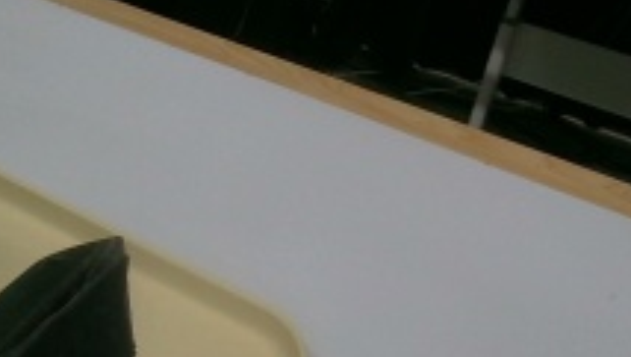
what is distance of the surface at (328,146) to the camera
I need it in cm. 44.0 cm or so.
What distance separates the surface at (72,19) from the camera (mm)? Approximately 565 mm.
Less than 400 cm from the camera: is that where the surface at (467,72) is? Yes.
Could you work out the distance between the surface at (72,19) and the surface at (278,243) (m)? Looks like 0.341 m.
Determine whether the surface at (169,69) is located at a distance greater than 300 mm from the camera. Yes.
